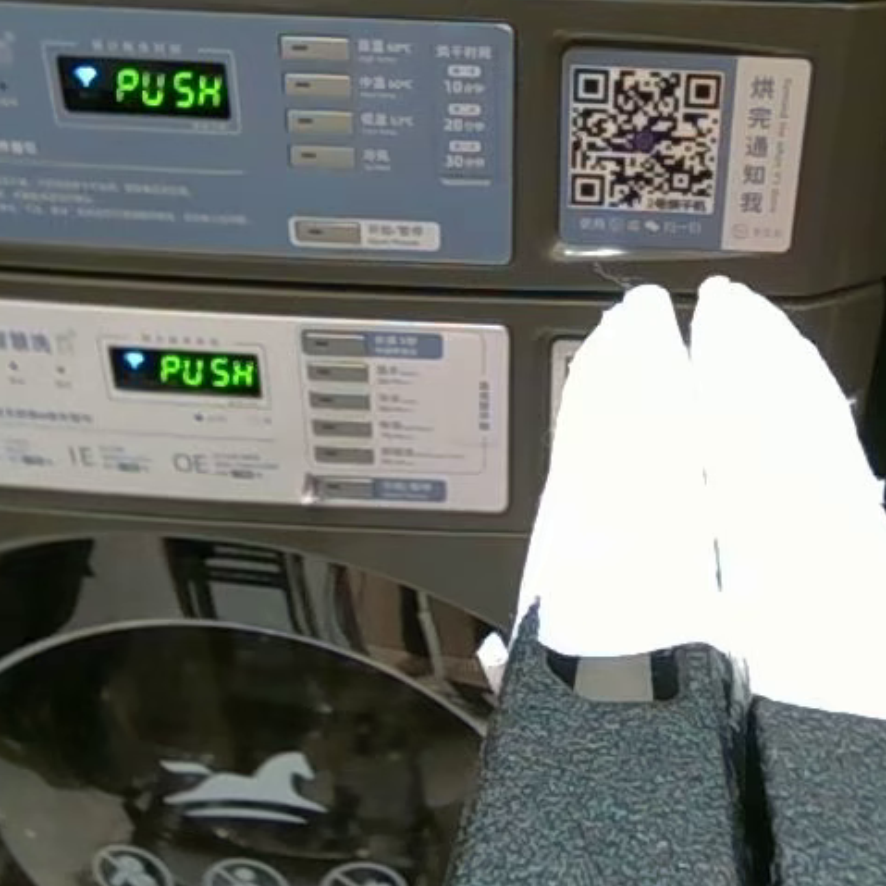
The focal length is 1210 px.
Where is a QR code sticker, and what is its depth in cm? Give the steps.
Pixel: (644, 113)
Endpoints: (569, 135), (718, 143)
Size in the image = sqrt((718 - 569)^2 + (143 - 135)^2) = 149 px
Actual size ≈ 6.2 cm
Depth = focal length * actual size / size in the image = 1210 * 6.2 / 149 = 50.3 cm
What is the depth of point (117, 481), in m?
0.586
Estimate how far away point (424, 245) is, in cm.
51.6
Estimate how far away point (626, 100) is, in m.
0.487
